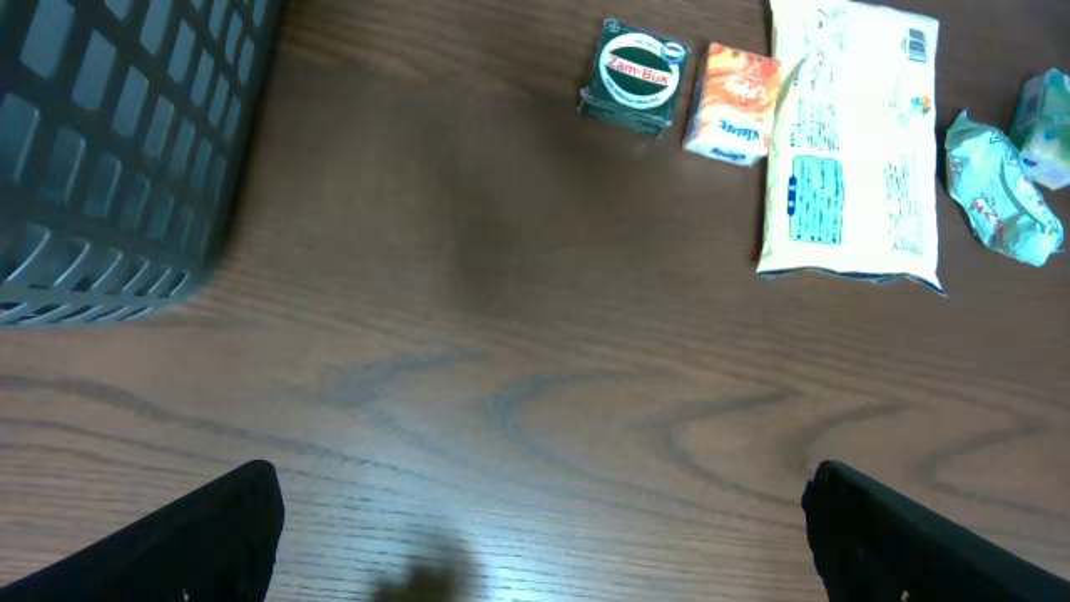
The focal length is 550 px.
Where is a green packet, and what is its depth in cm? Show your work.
Pixel: (629, 94)
Edge pixels: (620, 124), (651, 33)
Apparent size = sqrt((651 - 620)^2 + (124 - 33)^2) = 96 px
Physical size: about 6.4 cm
Depth = focal length * physical size / apparent size = 550 * 6.4 / 96 = 36.7 cm
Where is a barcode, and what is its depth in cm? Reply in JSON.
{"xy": [915, 39], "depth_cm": 37.7}
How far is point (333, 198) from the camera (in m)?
0.353
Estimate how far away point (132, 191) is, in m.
0.220
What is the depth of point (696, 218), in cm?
38.0
